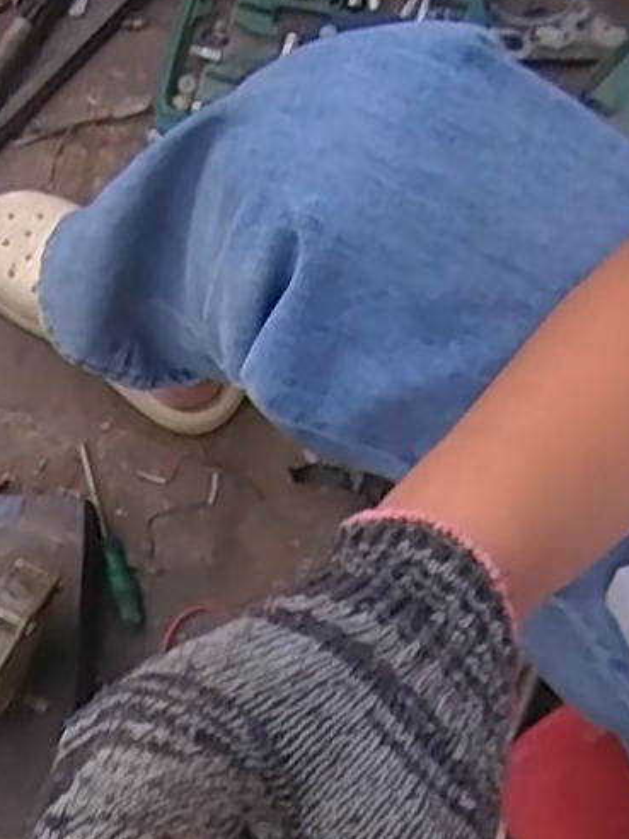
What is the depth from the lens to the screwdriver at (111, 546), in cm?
79.5
